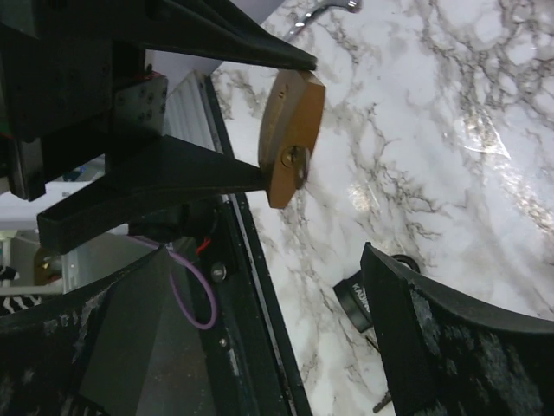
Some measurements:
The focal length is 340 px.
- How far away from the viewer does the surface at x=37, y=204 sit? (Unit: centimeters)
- 37.6 centimeters
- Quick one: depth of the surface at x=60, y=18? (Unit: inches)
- 3.9 inches
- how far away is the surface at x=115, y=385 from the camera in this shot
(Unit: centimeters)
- 9.6 centimeters
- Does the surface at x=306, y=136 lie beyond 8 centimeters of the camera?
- yes
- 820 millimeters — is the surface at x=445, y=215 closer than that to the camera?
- yes
